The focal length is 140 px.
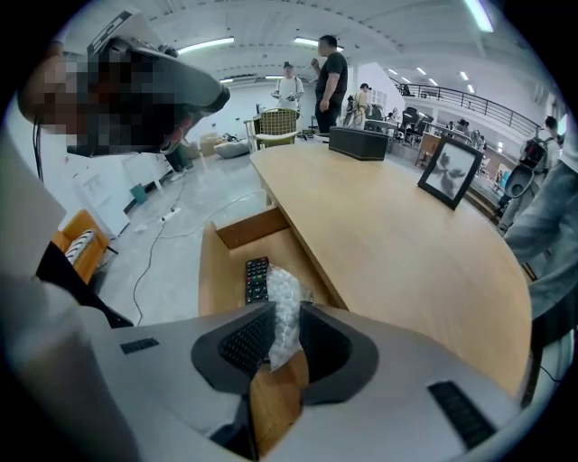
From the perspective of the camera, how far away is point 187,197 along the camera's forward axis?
1.338 metres

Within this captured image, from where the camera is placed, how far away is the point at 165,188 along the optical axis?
1729 mm

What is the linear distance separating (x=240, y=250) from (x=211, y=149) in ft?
14.717

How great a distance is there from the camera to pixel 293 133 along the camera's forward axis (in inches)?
43.63

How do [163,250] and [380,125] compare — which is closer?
[163,250]

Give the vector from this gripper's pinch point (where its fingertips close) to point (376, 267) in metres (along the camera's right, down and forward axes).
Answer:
(0.092, -0.021, 0.010)

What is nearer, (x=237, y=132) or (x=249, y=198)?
(x=249, y=198)

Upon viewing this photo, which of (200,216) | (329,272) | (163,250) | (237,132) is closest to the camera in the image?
(329,272)

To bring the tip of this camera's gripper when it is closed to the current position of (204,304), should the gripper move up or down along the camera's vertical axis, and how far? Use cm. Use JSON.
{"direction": "down", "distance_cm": 3.7}

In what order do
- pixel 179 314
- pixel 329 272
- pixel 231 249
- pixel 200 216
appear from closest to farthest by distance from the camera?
pixel 329 272 → pixel 231 249 → pixel 179 314 → pixel 200 216

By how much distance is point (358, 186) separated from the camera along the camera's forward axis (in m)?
0.247

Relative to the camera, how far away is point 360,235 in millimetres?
150

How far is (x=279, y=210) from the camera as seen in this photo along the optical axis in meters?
0.281

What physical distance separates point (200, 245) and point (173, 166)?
270.4 centimetres

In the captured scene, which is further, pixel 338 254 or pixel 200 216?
pixel 200 216

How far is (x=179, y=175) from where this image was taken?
2.044 meters

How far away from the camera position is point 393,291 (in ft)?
0.320

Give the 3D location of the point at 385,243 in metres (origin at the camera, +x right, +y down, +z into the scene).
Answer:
(0.112, 0.010, 0.138)

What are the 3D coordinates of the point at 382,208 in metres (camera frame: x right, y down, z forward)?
(0.148, -0.041, 0.188)

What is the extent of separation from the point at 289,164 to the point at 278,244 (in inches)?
9.41

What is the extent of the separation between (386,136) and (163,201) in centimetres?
217.1

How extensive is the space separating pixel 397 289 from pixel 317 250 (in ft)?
0.281

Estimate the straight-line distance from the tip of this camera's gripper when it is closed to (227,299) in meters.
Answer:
0.132

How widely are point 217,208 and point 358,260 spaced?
1.202 meters

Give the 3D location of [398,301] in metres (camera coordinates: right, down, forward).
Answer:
(0.093, 0.057, 0.090)

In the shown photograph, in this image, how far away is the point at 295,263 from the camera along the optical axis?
0.835 ft

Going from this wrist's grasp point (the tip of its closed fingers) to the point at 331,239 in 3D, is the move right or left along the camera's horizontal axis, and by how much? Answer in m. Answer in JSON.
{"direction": "right", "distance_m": 0.055}
